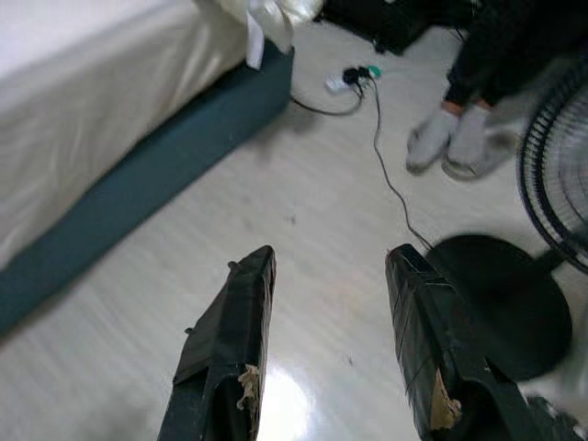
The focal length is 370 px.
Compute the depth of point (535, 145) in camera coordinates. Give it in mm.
506 mm
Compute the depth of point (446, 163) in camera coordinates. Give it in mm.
1055 mm
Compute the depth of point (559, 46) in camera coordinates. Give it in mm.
891 mm
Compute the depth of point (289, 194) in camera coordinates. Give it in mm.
975 mm
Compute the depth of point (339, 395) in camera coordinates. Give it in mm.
728 mm
